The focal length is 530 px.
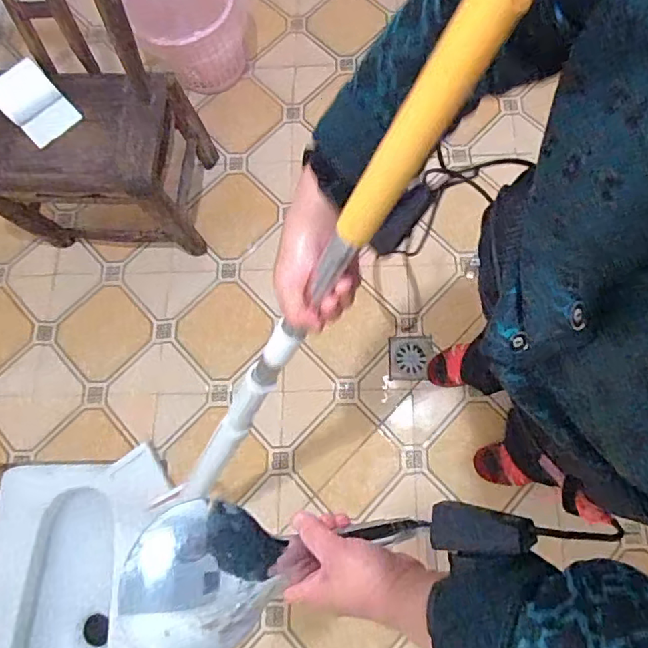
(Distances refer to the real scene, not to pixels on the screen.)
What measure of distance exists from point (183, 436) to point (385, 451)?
458 millimetres

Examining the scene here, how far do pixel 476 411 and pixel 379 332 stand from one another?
0.28 meters

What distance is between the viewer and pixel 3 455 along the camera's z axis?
4.387ft

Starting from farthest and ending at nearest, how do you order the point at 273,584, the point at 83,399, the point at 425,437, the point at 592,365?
the point at 83,399, the point at 425,437, the point at 273,584, the point at 592,365

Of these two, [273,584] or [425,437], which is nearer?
[273,584]

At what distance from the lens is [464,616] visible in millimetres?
355

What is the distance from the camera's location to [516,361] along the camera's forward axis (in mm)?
378

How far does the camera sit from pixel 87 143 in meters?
1.10

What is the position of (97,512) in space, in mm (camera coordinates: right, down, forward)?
(-537, 439, 1422)

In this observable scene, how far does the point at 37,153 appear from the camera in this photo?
110.5cm

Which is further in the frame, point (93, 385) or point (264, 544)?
point (93, 385)

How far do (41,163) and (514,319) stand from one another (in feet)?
3.46

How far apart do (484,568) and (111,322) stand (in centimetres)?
119.9

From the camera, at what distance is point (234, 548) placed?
47.9 cm

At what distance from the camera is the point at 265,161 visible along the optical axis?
1414 millimetres

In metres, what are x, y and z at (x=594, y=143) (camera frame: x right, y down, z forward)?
(0.132, -0.088, 0.240)

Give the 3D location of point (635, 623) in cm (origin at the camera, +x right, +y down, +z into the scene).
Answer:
(15.9, 14.9, 28.2)

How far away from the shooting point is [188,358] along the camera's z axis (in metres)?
1.33

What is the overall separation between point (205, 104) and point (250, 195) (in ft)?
1.03

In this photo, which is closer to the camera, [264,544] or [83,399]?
[264,544]

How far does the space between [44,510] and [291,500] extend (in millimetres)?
568

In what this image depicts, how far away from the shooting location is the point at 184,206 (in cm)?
138.1

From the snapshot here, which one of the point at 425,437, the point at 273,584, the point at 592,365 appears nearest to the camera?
the point at 592,365
